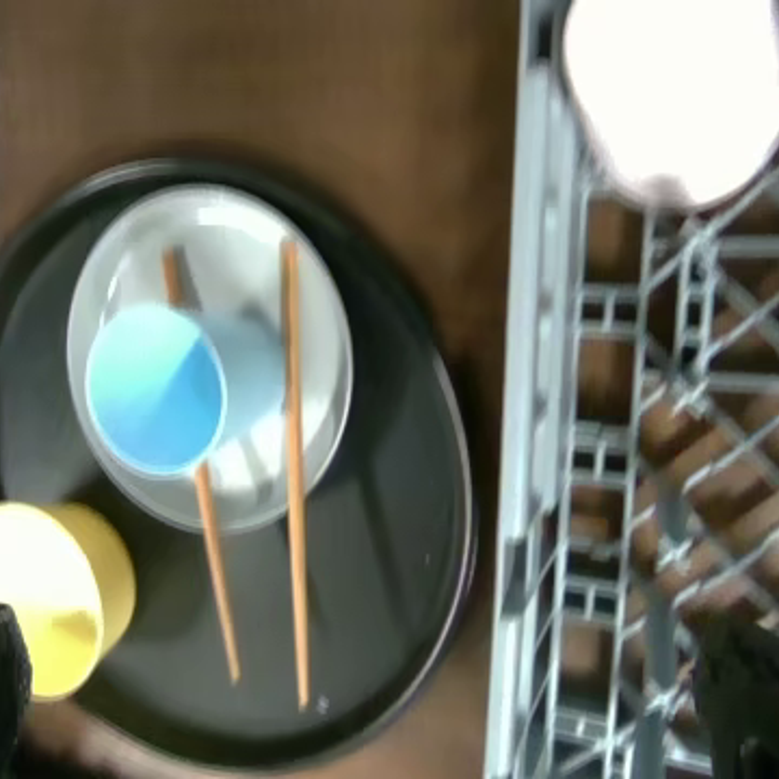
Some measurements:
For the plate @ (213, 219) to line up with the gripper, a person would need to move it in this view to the right.
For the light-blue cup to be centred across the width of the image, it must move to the right.
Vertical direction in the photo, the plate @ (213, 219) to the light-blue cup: down.
